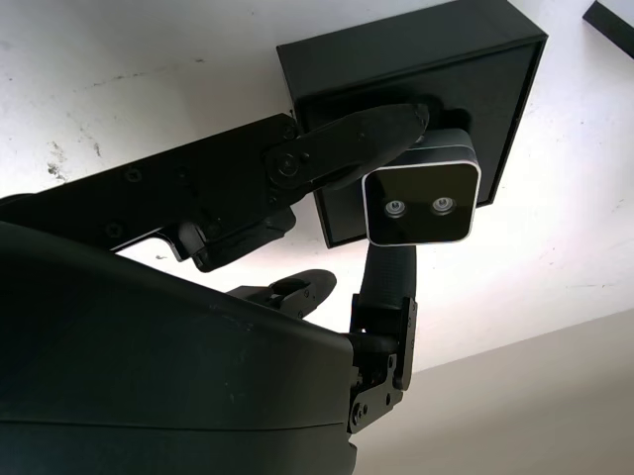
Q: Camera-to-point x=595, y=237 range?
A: 34.3 cm
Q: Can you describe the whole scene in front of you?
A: Your black robotic fingers are gripping a small rounded-square device with a glossy dark face, a light rim and two round lens-like circles. Behind it is a black box on a scuffed white surface. Part of another dark object shows at the upper right, and a plain pale area lies beyond the surface at the lower right.
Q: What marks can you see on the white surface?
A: Dark scuffs and smudges
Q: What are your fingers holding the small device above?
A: A black box
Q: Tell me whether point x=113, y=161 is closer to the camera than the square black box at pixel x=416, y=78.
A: No
